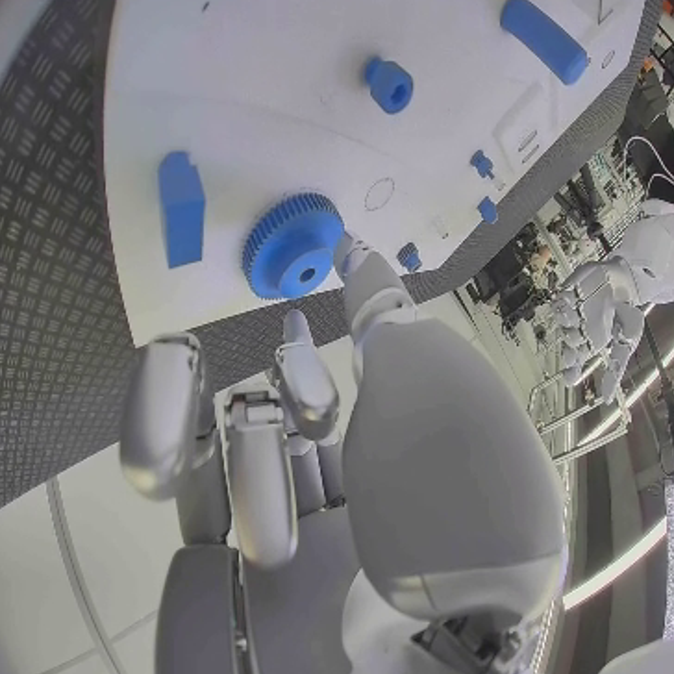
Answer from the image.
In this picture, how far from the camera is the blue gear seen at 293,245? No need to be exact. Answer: Somewhere near 117 millimeters.
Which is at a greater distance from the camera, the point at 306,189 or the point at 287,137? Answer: The point at 306,189 sits farther back.
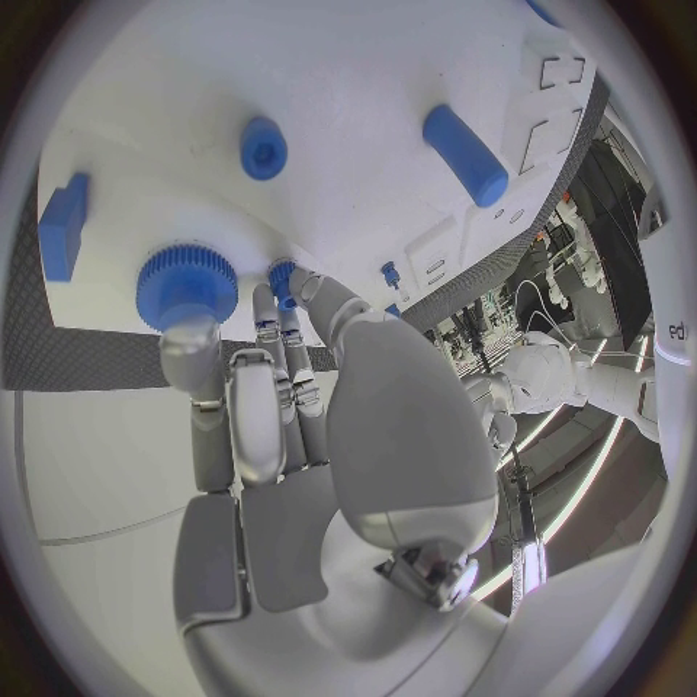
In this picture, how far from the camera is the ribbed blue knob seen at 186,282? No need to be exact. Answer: Somewhere near 75 millimeters.
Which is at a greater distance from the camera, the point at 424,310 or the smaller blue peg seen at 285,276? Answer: The point at 424,310 sits farther back.
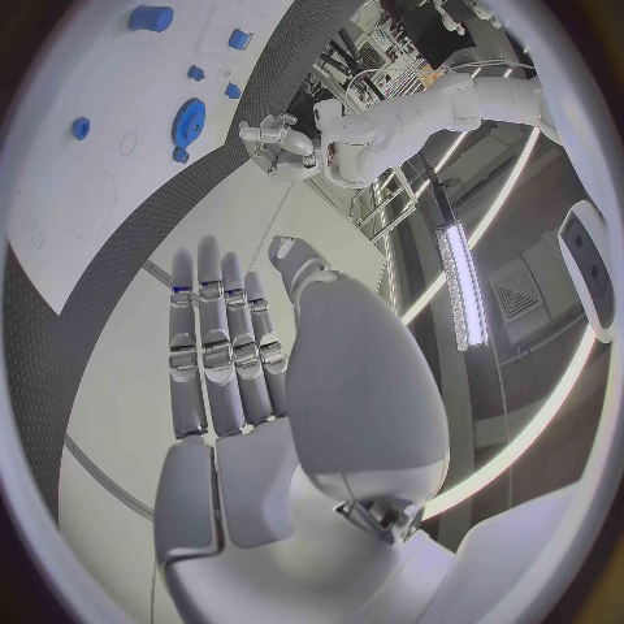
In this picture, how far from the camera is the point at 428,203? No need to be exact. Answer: Somewhere near 2165 millimeters.
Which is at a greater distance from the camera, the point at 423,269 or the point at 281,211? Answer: The point at 423,269 sits farther back.
